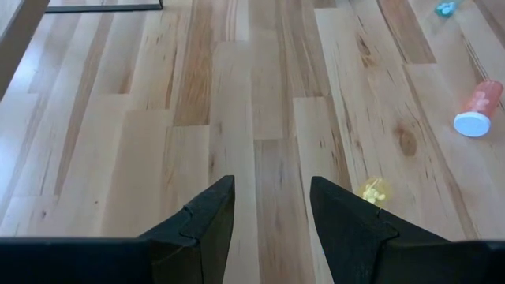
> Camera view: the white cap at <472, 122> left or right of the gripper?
Pretty sure it's right.
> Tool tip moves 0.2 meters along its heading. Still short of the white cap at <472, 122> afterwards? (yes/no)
No
